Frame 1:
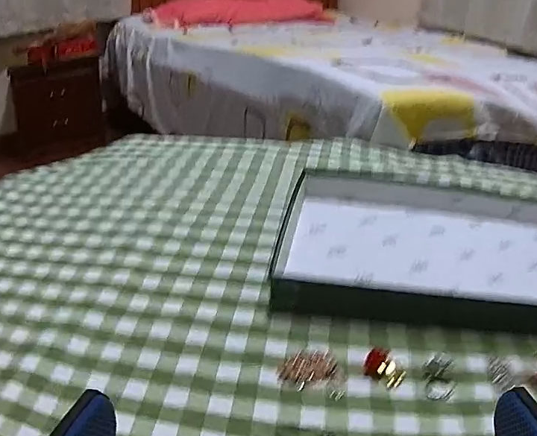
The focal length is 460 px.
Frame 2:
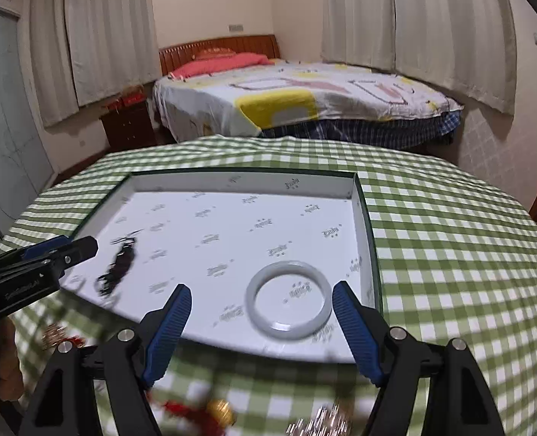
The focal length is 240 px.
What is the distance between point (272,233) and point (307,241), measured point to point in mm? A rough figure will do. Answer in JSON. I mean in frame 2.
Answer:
{"answer_mm": 38}
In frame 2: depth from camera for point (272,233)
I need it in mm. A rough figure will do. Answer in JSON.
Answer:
{"answer_mm": 241}
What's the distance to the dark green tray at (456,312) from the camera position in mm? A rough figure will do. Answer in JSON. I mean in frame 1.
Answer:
{"answer_mm": 313}
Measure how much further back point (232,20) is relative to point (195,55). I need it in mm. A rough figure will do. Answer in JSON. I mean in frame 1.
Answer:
{"answer_mm": 721}
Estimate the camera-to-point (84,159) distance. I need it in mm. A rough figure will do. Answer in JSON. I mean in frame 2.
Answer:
{"answer_mm": 1875}
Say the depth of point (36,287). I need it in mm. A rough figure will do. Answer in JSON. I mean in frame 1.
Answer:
{"answer_mm": 369}
